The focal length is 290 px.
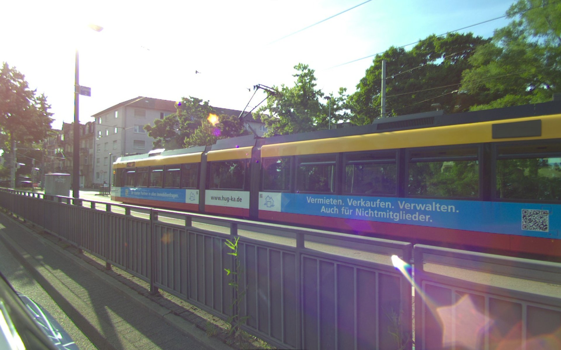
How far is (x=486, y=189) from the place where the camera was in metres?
6.28

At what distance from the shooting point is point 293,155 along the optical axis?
390 inches

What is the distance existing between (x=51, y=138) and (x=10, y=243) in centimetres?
869

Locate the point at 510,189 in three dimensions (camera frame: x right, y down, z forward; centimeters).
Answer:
(491, 31, 609)

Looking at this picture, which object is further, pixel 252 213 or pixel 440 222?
pixel 252 213

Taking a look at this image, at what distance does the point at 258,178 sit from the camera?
11.0m

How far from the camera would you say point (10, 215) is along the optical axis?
35.7ft

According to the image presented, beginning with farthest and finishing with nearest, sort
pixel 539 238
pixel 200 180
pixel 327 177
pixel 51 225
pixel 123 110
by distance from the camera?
1. pixel 123 110
2. pixel 200 180
3. pixel 327 177
4. pixel 51 225
5. pixel 539 238

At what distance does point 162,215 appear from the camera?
46.3 ft

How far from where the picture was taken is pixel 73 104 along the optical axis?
587cm

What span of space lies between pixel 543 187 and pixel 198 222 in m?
10.5

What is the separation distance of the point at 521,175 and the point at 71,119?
366 inches

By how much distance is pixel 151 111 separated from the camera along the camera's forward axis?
56461 mm

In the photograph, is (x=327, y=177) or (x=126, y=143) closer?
(x=327, y=177)

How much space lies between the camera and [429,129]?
7134 millimetres

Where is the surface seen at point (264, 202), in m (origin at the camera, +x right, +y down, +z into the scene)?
(-0.42, 1.00, 10.63)

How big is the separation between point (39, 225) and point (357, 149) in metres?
8.58

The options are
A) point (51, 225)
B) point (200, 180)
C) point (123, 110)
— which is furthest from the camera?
point (123, 110)

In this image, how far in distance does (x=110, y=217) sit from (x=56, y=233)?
13.1 feet

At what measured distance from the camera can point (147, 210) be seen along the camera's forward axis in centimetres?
1740

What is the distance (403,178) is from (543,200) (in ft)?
8.68

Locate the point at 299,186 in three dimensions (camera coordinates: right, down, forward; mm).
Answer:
(787, 392, 9657)
